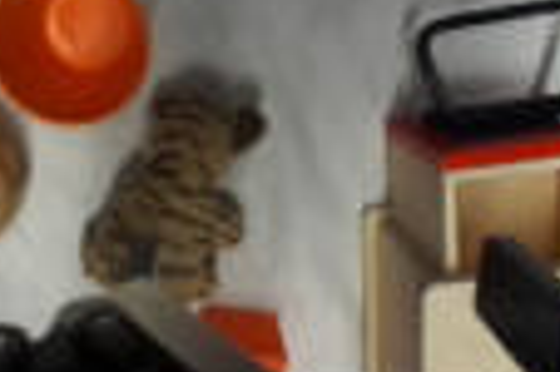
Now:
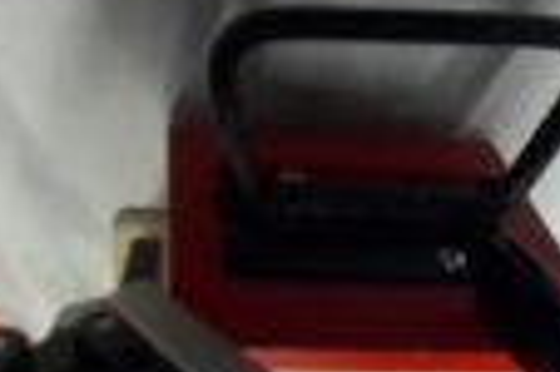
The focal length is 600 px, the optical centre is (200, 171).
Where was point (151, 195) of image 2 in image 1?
[380, 193]
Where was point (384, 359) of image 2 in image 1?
out of view
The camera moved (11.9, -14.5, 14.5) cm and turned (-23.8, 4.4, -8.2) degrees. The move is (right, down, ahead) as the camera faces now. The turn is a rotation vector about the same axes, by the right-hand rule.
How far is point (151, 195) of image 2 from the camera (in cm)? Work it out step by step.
Same point in image 1: (380, 193)
Lens distortion: small
Corrected for the turn = (380, 193) rotated by (23.8, -4.4, 8.2) degrees = (354, -40)
Shift in y = -40 − 195 = -235 px
Pixels from centre = -40 − 171 = -211 px
Depth = (focal length × move down − pixels from centre × move ahead) / shift = (600 × (-14.5) − (-211) × 14.5) / (-235) = (-8700 − (-3059.5)) / (-235) = -5640.5 / (-235) = 24.0 cm
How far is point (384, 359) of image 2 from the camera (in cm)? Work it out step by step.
Same point in image 1: out of view, so can't triangulate
Depth by eye ≈ 13.7 cm
